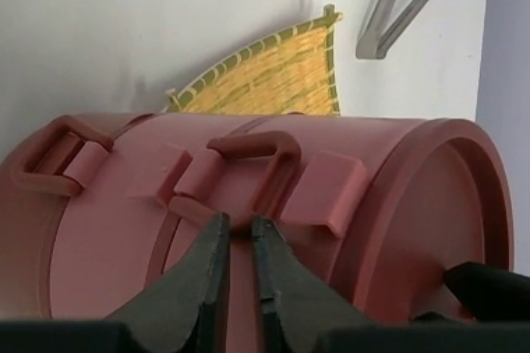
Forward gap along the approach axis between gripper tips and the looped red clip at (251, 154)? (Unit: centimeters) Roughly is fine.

3

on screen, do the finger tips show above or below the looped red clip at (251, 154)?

below

